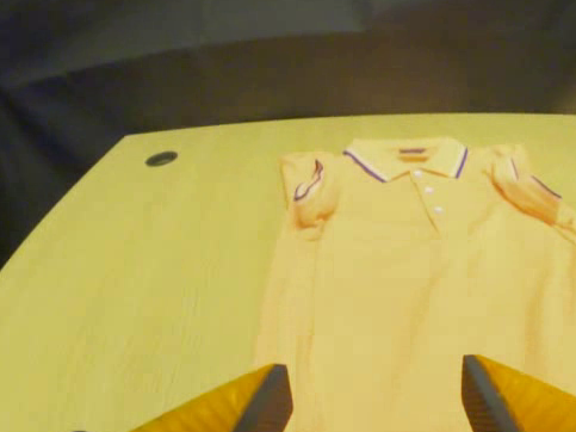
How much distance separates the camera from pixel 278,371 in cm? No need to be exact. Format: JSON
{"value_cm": 14}

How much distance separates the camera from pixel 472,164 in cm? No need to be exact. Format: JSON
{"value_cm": 49}

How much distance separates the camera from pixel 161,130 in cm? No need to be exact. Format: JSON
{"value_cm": 79}

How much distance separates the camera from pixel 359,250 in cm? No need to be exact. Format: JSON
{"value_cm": 37}

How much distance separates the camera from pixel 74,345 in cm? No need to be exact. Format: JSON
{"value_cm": 30}

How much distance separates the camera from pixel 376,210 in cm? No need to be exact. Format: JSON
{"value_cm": 43}

